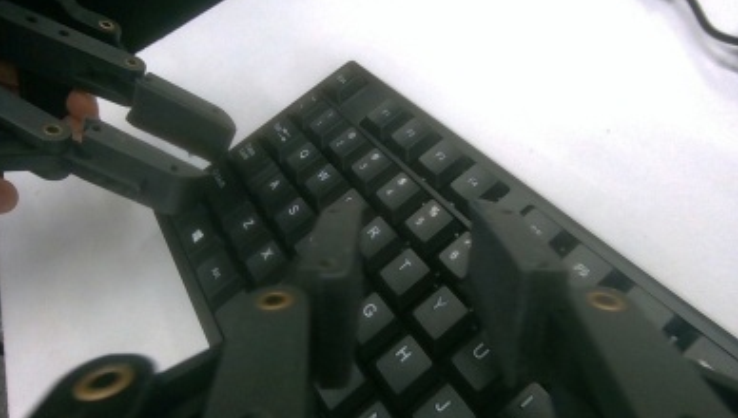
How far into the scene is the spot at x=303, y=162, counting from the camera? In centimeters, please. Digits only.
18.5

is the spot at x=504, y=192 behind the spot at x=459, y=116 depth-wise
no

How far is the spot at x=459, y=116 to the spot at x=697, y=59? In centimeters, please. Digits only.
10.8

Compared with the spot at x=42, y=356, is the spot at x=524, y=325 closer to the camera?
yes

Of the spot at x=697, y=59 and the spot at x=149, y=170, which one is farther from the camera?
spot at x=697, y=59

